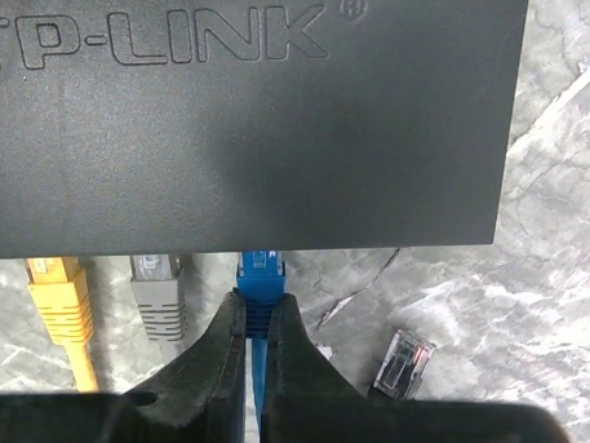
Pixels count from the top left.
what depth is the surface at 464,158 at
0.117 m
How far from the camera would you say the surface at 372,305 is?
0.158 m
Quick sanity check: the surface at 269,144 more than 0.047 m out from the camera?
yes
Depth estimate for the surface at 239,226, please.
0.121 m
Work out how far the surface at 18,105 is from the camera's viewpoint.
0.108 m
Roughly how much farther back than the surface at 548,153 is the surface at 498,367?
0.026 m
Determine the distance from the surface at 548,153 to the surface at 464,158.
0.041 m
